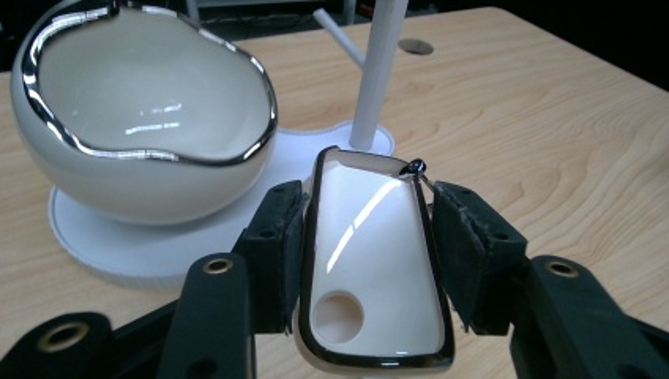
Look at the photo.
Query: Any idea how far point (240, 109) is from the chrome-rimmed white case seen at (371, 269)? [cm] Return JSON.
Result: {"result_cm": 20.7}
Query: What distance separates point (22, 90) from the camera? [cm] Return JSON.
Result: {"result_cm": 14.9}
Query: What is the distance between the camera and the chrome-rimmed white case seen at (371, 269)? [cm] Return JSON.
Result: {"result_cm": 8.0}
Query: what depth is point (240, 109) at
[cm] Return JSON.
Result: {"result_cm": 25.4}
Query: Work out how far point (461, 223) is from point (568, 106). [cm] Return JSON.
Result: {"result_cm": 41.2}
